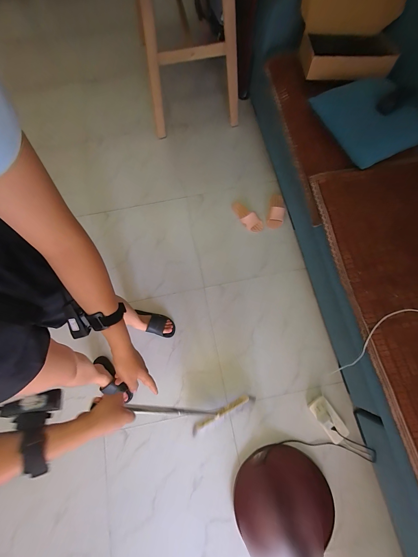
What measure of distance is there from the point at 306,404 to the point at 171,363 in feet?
2.196

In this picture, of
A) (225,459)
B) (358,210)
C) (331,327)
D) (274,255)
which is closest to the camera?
(358,210)

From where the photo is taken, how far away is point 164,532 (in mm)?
914

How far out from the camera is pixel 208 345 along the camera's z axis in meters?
1.146

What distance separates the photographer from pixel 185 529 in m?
0.911

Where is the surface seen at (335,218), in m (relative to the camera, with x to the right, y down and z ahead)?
(0.498, -0.236, 0.861)

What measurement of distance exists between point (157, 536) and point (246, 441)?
0.517 meters

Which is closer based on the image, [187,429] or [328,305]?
[187,429]

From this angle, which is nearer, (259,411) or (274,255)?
(259,411)

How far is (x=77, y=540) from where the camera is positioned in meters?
0.893

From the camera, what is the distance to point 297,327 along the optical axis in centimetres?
114.6

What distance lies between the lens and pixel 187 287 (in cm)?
121.8

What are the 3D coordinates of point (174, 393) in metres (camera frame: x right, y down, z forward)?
(-0.168, 0.555, 1.057)

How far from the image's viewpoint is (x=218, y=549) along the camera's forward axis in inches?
34.26

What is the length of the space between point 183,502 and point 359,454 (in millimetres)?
792

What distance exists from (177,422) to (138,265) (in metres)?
0.838

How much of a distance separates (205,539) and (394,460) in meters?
0.800

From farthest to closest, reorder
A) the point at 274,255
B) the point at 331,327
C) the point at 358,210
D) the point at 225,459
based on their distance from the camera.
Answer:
the point at 274,255 → the point at 331,327 → the point at 225,459 → the point at 358,210

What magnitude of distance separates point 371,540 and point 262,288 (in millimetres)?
1071

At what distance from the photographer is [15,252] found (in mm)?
378

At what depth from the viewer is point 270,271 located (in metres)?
1.219

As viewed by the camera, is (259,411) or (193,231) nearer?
(259,411)

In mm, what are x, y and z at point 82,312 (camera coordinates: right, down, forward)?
(-233, 62, 402)
